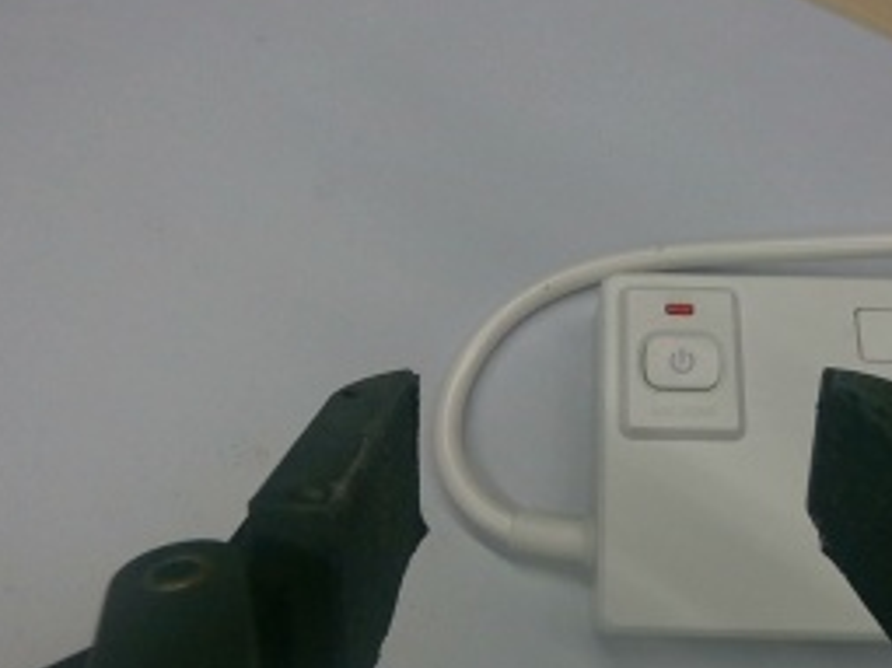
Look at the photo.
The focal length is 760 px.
Width across the button, please.
1.7 centimetres.

what is distance between the power strip at (781, 473) and the button at (680, 361)
A: 3.5 centimetres B: 6.7 centimetres C: 12.8 centimetres
A

What depth does the camera see the power strip at?
A: 11.6 centimetres B: 17.4 centimetres
B

